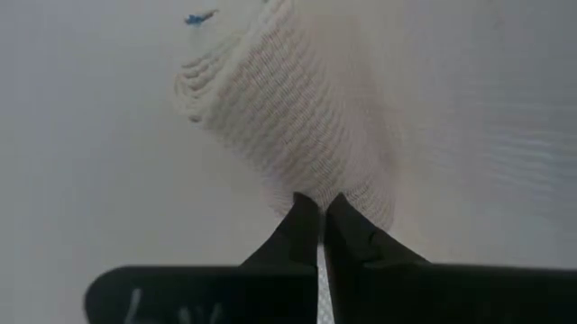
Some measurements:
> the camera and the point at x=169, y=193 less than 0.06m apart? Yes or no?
No
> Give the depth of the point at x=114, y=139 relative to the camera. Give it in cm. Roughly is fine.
13cm.
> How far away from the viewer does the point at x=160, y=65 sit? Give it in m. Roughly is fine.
Around 0.14m.
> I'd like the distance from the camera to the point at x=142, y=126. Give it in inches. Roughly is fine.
It's 5in away.
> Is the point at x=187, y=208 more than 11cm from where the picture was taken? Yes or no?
Yes
